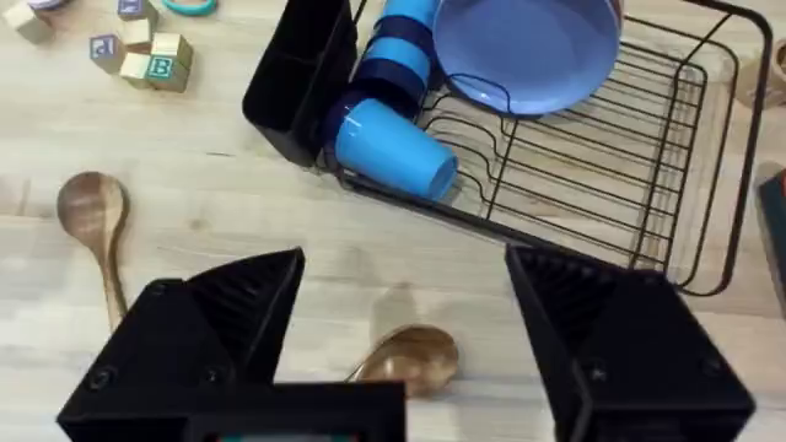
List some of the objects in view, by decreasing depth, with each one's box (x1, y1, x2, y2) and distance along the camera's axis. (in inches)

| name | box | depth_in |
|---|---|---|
| wooden letter block | [122, 18, 154, 53] | 20.6 |
| wooden letter block | [151, 32, 193, 70] | 20.4 |
| wooden letter block | [90, 34, 125, 74] | 20.3 |
| wooden letter block | [120, 53, 154, 88] | 20.2 |
| wooden letter block | [146, 55, 189, 92] | 20.1 |
| black dish rack | [316, 0, 772, 296] | 20.0 |
| wooden spoon | [58, 172, 128, 330] | 19.5 |
| black utensil holder | [242, 0, 357, 167] | 18.6 |
| blue plate | [434, 0, 620, 115] | 18.4 |
| blue plastic cup | [370, 16, 435, 63] | 17.7 |
| wooden spoon | [346, 325, 458, 398] | 17.2 |
| blue plastic cup | [352, 37, 432, 118] | 17.1 |
| blue plastic cup | [325, 91, 458, 200] | 16.3 |

